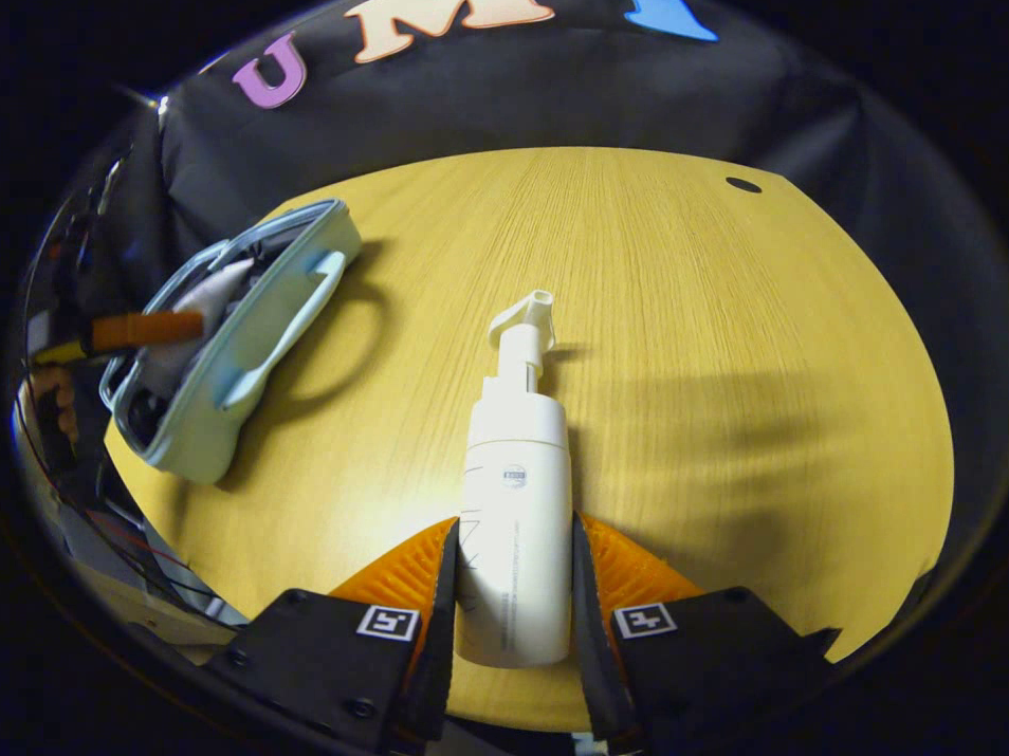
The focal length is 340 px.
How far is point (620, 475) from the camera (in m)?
0.16
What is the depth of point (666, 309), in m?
0.21
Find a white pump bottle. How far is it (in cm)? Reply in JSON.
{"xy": [515, 492], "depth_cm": 12.0}
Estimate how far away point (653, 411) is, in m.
0.18
